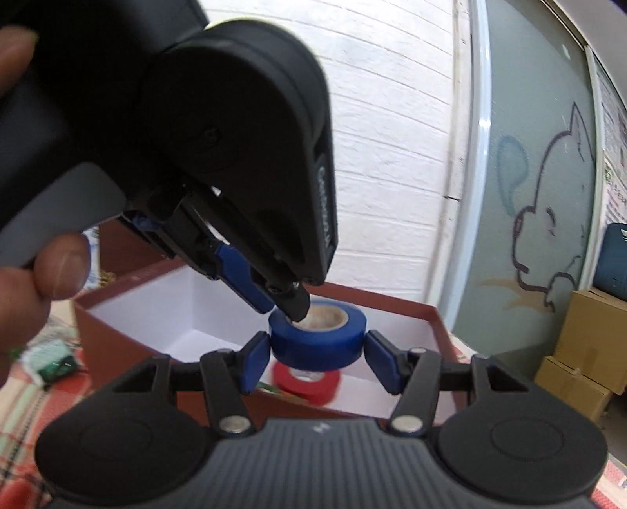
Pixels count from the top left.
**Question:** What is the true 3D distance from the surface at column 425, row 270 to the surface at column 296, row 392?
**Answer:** approximately 18.0 inches

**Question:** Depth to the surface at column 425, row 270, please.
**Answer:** approximately 24.1 inches

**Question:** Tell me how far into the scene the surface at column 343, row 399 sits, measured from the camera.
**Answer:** approximately 10.6 inches

